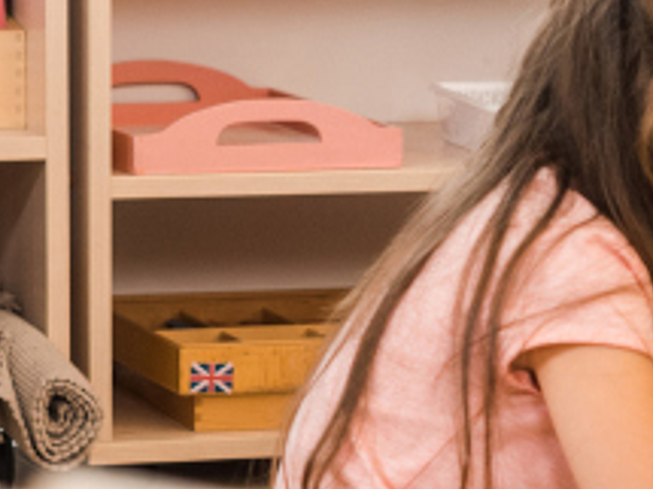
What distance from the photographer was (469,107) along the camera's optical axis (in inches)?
91.3

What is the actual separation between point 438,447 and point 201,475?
3.59 feet

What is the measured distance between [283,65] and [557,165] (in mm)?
1240

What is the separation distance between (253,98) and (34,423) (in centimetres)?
37

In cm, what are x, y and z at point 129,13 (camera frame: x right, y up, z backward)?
(-17, 20, -250)

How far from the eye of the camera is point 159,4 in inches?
98.6

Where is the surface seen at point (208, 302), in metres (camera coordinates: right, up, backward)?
(-0.10, -0.05, -2.46)

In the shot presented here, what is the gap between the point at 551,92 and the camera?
1.33 meters

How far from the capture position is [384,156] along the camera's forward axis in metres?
2.27

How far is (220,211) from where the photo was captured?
2570 mm

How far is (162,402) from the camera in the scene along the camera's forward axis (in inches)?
90.9

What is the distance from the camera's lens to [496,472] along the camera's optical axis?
1.28 meters

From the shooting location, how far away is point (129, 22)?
2508 mm

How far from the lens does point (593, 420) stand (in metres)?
1.22

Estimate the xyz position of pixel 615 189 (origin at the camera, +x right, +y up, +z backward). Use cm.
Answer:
(13, 2, -129)

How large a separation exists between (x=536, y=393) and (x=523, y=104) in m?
0.15
